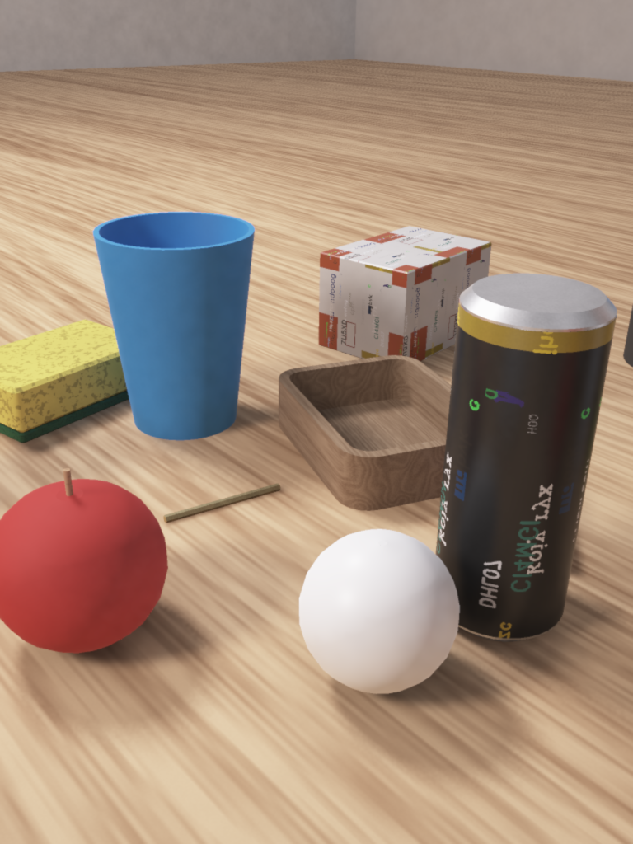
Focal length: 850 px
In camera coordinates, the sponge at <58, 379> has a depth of 18.8 inches.
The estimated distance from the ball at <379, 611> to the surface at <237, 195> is 35.2 inches.
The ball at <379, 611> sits 10.8 inches from the camera.
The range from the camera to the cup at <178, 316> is 17.2 inches.
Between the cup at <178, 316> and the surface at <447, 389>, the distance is 6.0 inches.
